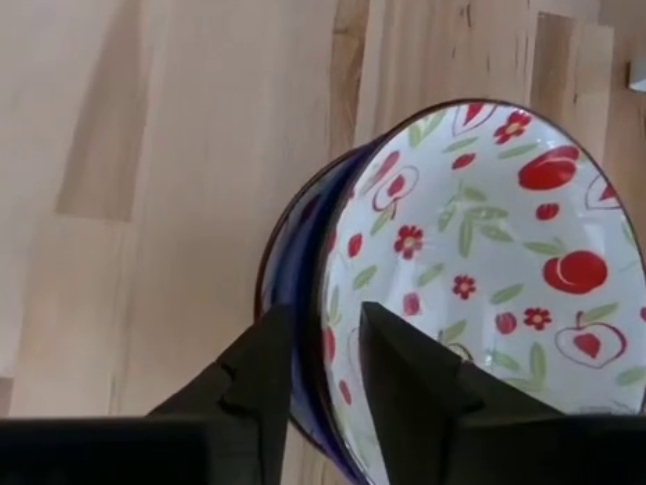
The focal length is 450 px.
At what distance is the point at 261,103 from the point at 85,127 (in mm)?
77

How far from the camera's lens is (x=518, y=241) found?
0.16 meters

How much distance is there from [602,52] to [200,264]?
231 millimetres

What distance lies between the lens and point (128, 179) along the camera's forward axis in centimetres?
18.7

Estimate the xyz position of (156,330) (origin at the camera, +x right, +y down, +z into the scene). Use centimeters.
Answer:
(-7.2, 3.8, 18.7)

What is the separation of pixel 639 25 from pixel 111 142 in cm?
27.4

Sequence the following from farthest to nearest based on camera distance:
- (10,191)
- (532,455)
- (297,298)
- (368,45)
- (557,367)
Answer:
(368,45), (10,191), (557,367), (297,298), (532,455)

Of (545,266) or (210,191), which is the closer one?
(545,266)

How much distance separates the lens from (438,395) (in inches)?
2.53

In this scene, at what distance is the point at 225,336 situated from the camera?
7.65 inches

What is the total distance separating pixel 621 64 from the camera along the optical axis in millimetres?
247

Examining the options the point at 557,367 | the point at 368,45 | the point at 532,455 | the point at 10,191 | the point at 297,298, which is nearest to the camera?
the point at 532,455

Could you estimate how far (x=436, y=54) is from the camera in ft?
0.73

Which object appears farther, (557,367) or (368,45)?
(368,45)

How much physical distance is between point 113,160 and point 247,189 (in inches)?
2.33

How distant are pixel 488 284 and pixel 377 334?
0.303ft

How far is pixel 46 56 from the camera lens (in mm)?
182

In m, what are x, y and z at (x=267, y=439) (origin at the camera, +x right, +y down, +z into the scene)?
(-0.008, 0.029, 0.065)

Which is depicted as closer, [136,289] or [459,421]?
[459,421]

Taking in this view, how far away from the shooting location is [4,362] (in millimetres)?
172

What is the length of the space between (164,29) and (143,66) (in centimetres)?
1.9

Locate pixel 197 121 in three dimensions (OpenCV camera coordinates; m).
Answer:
(-0.056, -0.054, 0.195)

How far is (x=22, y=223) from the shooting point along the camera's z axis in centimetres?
17.7
